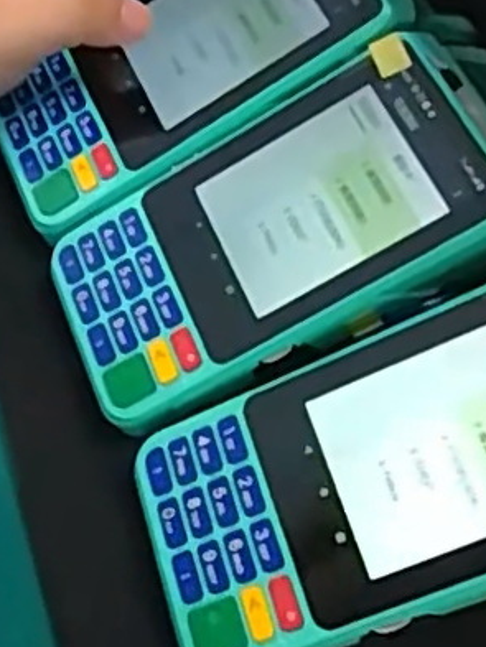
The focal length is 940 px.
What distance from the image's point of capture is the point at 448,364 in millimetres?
268

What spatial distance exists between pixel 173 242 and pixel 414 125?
8.4 centimetres

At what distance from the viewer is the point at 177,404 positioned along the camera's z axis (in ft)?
0.96

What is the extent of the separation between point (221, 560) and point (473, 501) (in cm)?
7.1

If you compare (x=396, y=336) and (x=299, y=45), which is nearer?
(x=396, y=336)

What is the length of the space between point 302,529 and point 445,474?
0.04 meters

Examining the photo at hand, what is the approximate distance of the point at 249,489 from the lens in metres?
0.28

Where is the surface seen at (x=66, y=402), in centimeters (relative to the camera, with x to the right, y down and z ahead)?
(-6.1, 2.7, 32.3)

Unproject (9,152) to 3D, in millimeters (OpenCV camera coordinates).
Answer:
(-86, -63, 338)

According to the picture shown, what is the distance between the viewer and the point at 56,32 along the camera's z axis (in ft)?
0.99

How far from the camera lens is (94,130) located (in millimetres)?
326

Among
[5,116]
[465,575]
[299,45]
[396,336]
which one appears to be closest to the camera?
[465,575]

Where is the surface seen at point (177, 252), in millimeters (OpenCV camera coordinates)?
(-22, -23, 305)

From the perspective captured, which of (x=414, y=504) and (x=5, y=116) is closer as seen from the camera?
(x=414, y=504)

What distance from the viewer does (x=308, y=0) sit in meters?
0.31

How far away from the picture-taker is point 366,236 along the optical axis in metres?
0.28

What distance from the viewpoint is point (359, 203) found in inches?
11.30

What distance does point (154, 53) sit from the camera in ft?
1.08

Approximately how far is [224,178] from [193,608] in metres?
0.13

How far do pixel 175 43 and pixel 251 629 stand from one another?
0.20 meters

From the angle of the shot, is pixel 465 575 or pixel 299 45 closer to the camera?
pixel 465 575

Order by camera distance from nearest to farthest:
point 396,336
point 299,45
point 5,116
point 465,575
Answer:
point 465,575 → point 396,336 → point 299,45 → point 5,116

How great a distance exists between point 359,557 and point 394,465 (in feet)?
0.09
